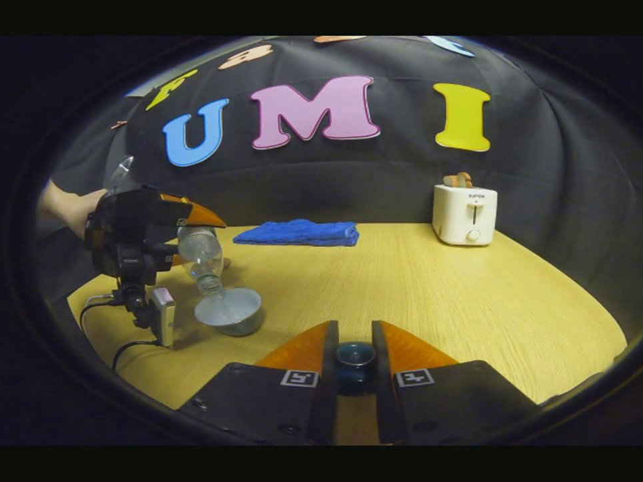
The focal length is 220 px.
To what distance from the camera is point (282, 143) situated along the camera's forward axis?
604mm

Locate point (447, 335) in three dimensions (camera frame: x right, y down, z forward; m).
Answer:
(0.142, 0.126, 0.193)

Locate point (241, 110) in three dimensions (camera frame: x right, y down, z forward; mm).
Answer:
(-300, -508, 576)

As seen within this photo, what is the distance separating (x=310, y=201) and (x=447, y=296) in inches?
21.22

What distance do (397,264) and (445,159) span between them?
1.415 ft

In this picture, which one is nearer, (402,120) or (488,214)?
(488,214)

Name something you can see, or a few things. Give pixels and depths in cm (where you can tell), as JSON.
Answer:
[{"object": "teacup lid", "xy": [354, 361], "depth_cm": 9.3}, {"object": "bottle", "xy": [200, 258]}]

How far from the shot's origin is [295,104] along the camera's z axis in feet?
1.805

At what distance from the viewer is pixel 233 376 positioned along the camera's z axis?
0.213ft

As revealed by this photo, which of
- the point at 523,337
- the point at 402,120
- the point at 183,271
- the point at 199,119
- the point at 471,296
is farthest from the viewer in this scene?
the point at 199,119

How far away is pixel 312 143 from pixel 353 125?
0.141m

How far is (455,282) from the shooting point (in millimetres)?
305

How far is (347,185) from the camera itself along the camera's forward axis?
0.649 metres

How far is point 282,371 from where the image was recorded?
72mm

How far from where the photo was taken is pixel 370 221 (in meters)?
0.700

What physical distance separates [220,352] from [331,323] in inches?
6.63

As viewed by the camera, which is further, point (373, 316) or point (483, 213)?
point (483, 213)

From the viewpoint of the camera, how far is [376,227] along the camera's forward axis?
2.183ft
